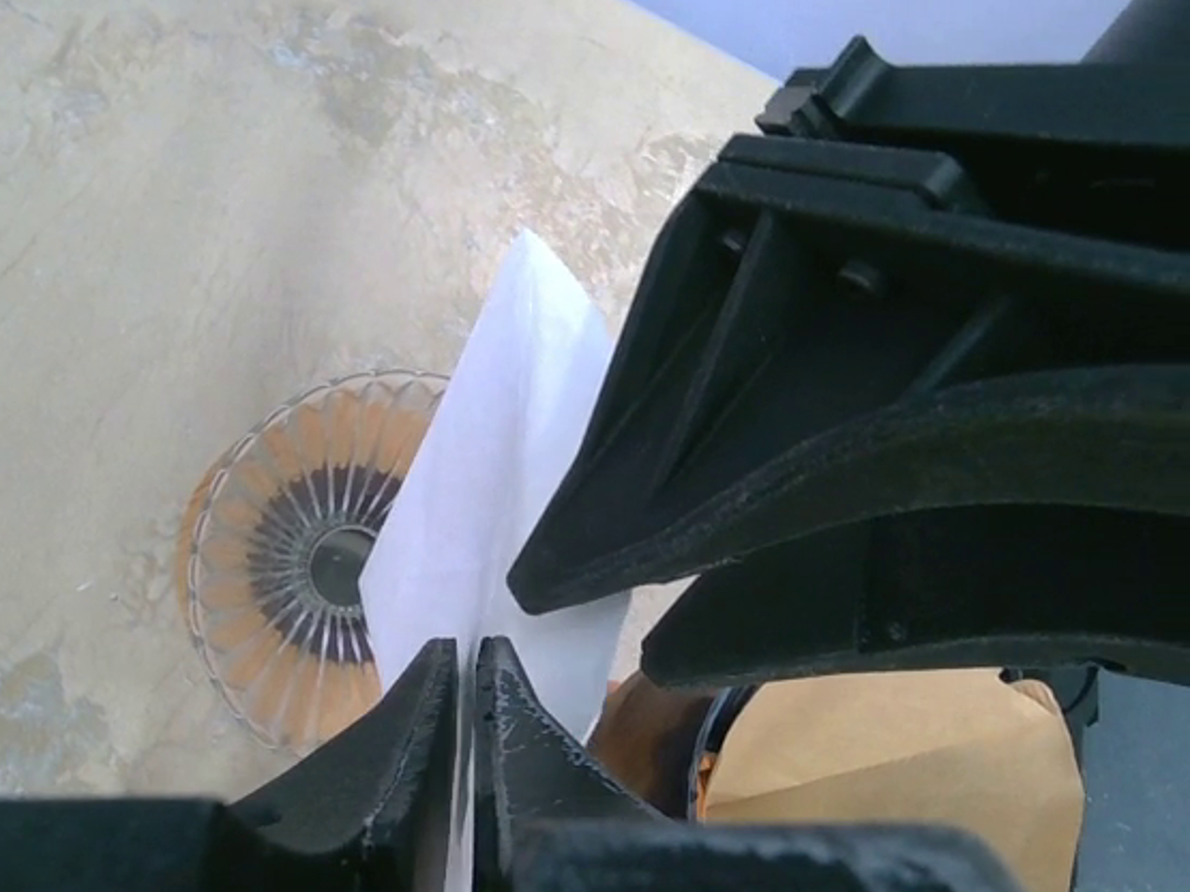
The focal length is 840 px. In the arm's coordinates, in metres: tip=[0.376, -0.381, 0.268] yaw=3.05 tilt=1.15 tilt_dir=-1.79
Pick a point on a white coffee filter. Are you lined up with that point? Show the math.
White coffee filter: pixel (504, 423)
Spot straight below the gripper: (338, 726)
Error right in the picture ≈ 0.006 m
Error up in the picture ≈ 0.045 m
Picture right, in the arm's axes = (cos(yaw), sin(yaw)) = (cos(3.05), sin(3.05)) = (-0.996, 0.091)
Picture up, in the arm's axes = (-sin(yaw), cos(yaw)) = (-0.091, -0.996)
Move = error right × picture right + error up × picture up = 0.006 × (-0.996, 0.091) + 0.045 × (-0.091, -0.996) = (-0.010, -0.044) m
Target = tip + move = (0.376, -0.381) + (-0.010, -0.044) = (0.366, -0.425) m
Distance to move = √((-0.010)² + (-0.044)²) = 0.045 m
Lined up (within 0.02 m)? 0.045 ≥ 0.02, so no
